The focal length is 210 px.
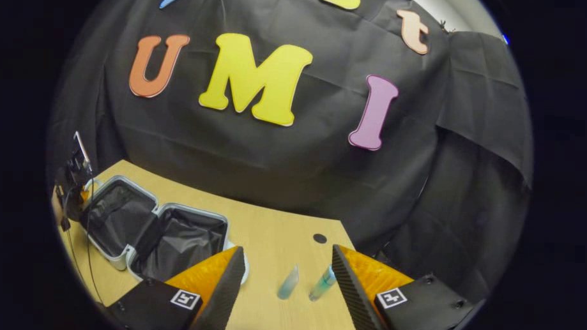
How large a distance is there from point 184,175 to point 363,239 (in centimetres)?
89.9

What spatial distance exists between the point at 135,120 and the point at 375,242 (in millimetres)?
1343

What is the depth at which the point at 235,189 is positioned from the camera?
75.5cm

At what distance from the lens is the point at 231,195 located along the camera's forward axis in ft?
2.505

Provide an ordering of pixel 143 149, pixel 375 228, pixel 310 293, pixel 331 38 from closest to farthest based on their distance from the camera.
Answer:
pixel 310 293
pixel 331 38
pixel 143 149
pixel 375 228

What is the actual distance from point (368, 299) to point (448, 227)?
3.107ft

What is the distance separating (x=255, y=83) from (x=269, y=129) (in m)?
0.186

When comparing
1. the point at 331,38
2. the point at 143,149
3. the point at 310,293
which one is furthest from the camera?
the point at 143,149

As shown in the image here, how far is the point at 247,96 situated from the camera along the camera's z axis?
0.630 meters

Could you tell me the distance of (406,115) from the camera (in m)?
0.733

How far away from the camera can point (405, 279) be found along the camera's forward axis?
0.084 m

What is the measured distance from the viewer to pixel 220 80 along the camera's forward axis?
23.99 inches

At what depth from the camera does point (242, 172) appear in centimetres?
72.9

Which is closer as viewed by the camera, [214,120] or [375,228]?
[214,120]

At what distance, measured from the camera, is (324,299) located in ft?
1.375

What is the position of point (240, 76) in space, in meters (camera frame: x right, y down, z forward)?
(-0.180, -0.342, 0.607)

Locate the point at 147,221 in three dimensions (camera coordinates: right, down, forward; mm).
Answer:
(-386, 172, 411)

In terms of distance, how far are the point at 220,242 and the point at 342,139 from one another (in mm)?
557

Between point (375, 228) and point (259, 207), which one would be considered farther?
point (375, 228)

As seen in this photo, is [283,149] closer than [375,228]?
Yes

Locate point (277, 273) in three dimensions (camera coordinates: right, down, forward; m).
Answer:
(-0.042, 0.339, 0.478)

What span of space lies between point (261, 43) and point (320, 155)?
0.511 m

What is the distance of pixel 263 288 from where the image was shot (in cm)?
41.7
